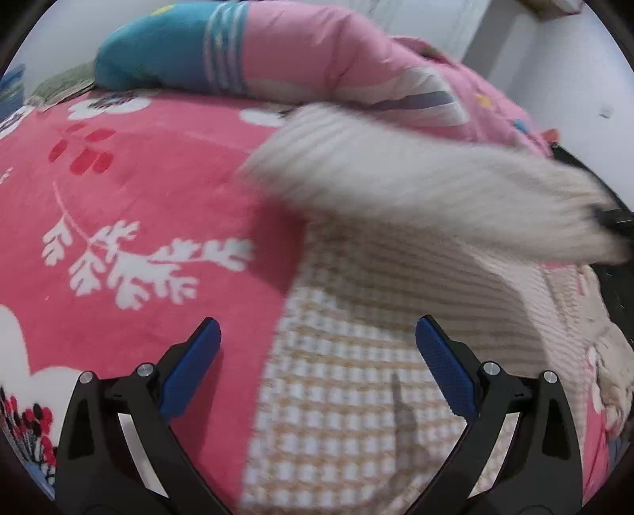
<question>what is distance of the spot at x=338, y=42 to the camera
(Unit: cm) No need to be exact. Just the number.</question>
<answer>34</answer>
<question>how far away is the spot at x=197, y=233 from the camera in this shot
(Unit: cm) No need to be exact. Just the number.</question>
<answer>16</answer>
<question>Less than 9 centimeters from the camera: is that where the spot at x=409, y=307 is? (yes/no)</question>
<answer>no</answer>
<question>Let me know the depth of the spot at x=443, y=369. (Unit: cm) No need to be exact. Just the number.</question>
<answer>8</answer>
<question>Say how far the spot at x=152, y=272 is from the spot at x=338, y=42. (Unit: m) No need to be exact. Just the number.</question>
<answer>0.48</answer>
